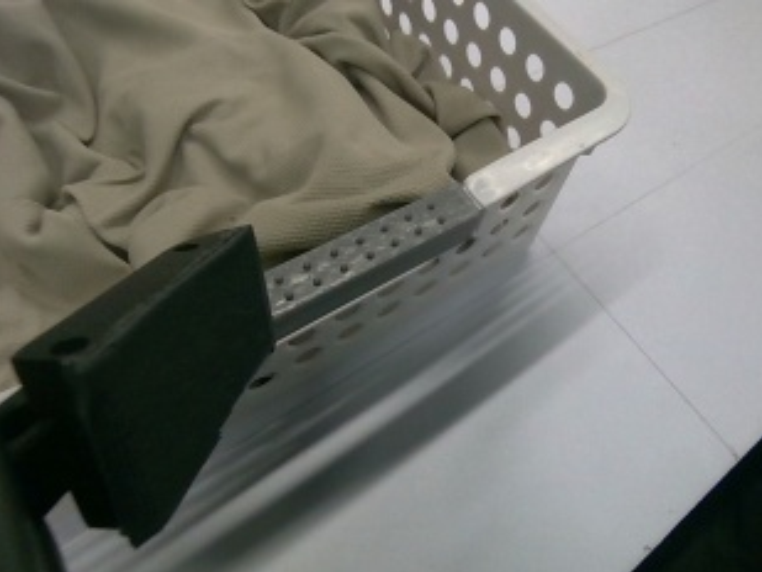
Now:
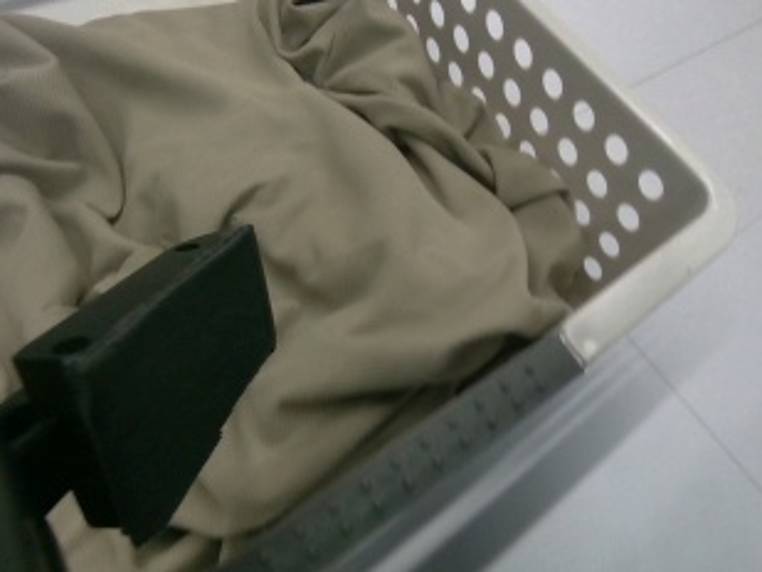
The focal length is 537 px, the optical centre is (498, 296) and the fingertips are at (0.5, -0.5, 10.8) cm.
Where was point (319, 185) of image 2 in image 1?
[274, 105]
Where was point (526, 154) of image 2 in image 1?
[465, 87]
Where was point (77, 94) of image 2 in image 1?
[58, 32]
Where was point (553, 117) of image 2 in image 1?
[484, 47]
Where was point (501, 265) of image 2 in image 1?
[427, 155]
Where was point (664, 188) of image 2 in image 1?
[574, 96]
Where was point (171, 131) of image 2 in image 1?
[141, 63]
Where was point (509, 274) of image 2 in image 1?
[432, 159]
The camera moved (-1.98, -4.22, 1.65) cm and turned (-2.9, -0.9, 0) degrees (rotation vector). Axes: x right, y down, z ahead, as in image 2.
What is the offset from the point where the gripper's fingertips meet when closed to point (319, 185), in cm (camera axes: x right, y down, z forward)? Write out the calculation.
Match in image 1: (274, 105)
Lens distortion: small
With the camera's turn undone = (274, 105) rotated by (2.9, 0.9, 0) degrees = (280, 75)
Shift in y = 75 − 185 = -110 px
Pixels from centre = 75 − 296 = -221 px
Depth = (focal length × move down − pixels from centre × move ahead) ÷ shift = (537 × (-4.22) − (-221) × 1.65) ÷ (-110) = (-2266.14 − (-364.65)) ÷ (-110) = -1901.49 ÷ (-110) = 17.3 cm
Right of the camera = (x − centre x) × depth ÷ focal length = (319 − 498) × 17.3 ÷ 537 = -5.8 cm
Down from the camera = (y − centre y) × depth ÷ focal length = (185 − 296) × 17.3 ÷ 537 = -3.6 cm
Offset = (right, down, depth) − fingertips = (-5.8, -3.6, 17.3) − (0.5, -0.5, 10.8) = (-6.3, -3.1, 6.5) cm
If I closed now, would that point be between the fingertips? no
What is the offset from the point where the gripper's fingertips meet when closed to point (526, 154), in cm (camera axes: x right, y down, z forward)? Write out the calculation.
Match in image 1: (465, 87)
Lens distortion: small
With the camera's turn undone = (465, 87) rotated by (2.9, 0.9, 0) degrees = (473, 55)
Shift in y = 55 − 154 = -99 px
Pixels from centre = 55 − 296 = -241 px
Depth = (focal length × move down − pixels from centre × move ahead) ÷ shift = (537 × (-4.22) − (-241) × 1.65) ÷ (-99) = (-2266.14 − (-397.65)) ÷ (-99) = -1868.49 ÷ (-99) = 18.9 cm
Right of the camera = (x − centre x) × depth ÷ focal length = (526 − 498) × 18.9 ÷ 537 = 1.0 cm
Down from the camera = (y − centre y) × depth ÷ focal length = (154 − 296) × 18.9 ÷ 537 = -5.0 cm
Offset = (right, down, depth) − fingertips = (1.0, -5.0, 18.9) − (0.5, -0.5, 10.8) = (0.5, -4.5, 8.1) cm
If I closed now, would that point be between the fingertips? no
